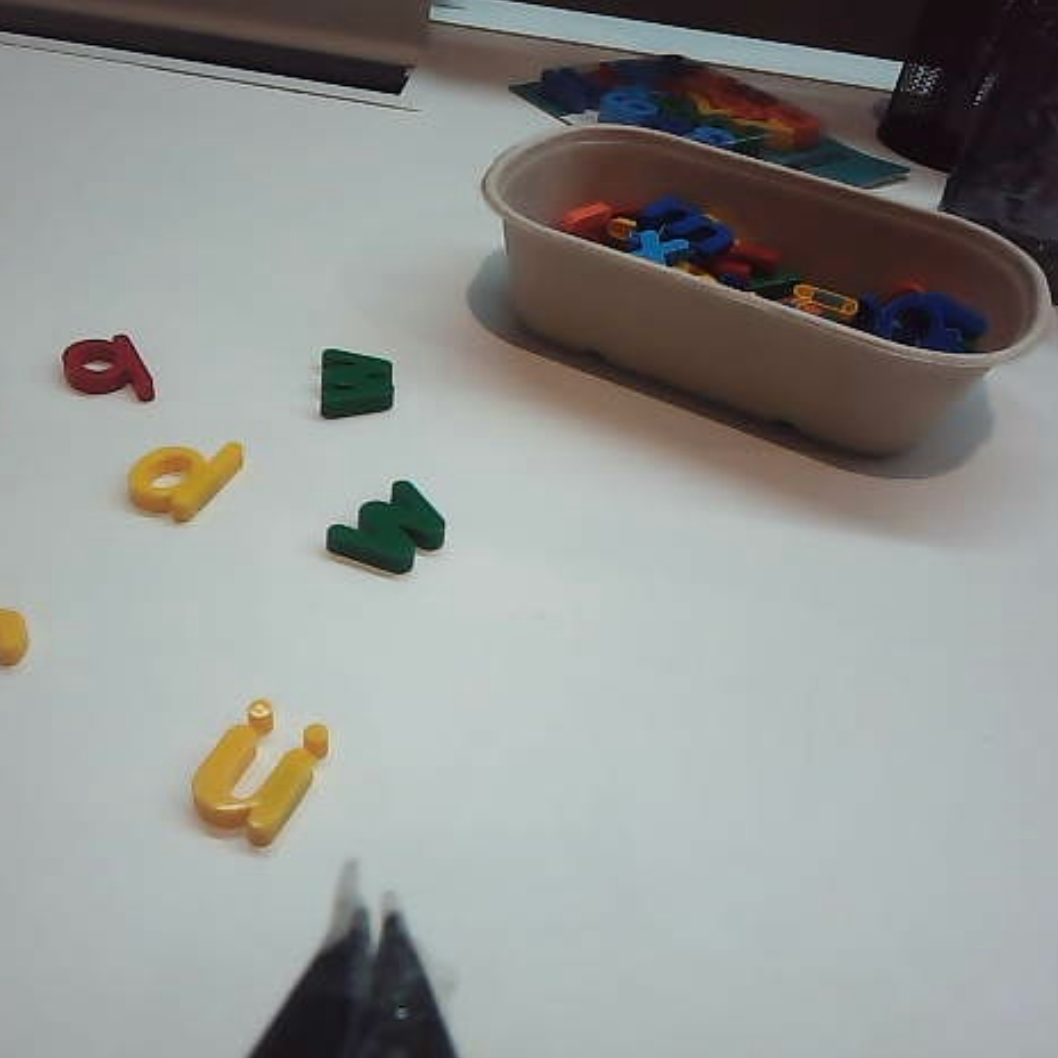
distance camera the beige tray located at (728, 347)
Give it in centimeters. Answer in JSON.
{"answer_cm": 32.7}
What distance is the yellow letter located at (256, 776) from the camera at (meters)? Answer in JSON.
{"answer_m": 0.223}
